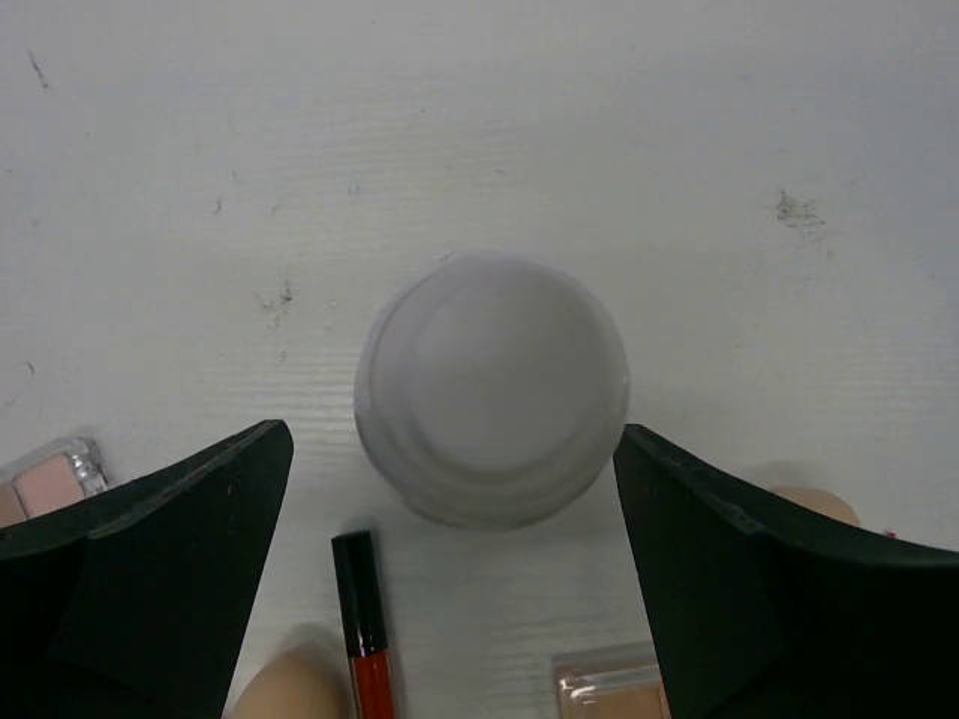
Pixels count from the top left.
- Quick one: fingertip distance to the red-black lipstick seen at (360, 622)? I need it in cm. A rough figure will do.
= 8
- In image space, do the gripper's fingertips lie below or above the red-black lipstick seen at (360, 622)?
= above
